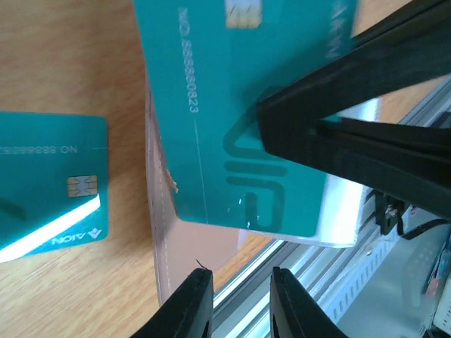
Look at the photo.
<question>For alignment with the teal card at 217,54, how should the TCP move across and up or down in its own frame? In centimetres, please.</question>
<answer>left by 0.6, up by 6.8</answer>
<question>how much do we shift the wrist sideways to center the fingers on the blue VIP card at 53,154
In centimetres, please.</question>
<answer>left by 7.0</answer>
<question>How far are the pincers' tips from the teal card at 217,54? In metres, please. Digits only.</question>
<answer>0.069</answer>
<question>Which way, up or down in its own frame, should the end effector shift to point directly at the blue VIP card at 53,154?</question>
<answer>up</answer>
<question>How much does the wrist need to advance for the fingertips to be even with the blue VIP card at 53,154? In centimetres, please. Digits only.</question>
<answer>3.0</answer>
